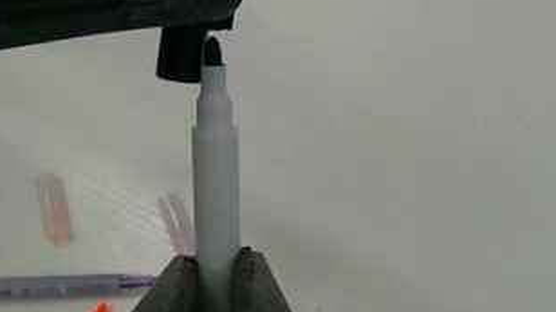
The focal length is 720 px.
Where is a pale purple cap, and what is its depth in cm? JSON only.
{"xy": [177, 220], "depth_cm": 38.6}
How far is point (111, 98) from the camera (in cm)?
41.9
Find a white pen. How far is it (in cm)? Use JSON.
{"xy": [213, 192], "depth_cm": 13.7}
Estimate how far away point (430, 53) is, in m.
0.397
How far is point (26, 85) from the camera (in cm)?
43.1
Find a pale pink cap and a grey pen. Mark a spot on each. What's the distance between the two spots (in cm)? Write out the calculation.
Pale pink cap: at (53, 206), depth ≈ 40.0 cm
Grey pen: at (53, 287), depth ≈ 38.0 cm
Offset in the image plane ≈ 4.3 cm
Depth offset = 40.0 - 38.0 = 2.0 cm
Distance = sqrt(offset in the image plane^2 + depth offset^2) = sqrt(4.3^2 + 2.0^2) = 4.7 cm
